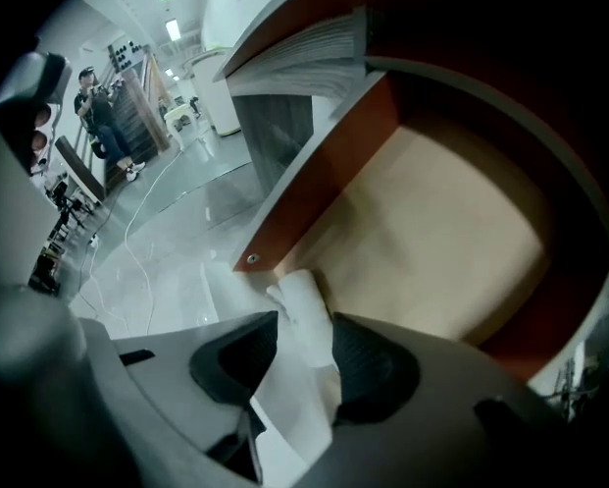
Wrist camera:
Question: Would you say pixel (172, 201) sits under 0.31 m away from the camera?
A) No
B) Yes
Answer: A

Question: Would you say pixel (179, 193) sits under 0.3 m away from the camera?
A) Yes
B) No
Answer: B

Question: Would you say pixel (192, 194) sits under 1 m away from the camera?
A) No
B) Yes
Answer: B

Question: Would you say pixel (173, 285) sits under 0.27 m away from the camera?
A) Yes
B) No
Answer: B

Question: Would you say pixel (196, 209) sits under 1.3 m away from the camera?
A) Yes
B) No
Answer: A

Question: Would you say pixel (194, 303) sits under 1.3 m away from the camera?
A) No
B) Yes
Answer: B

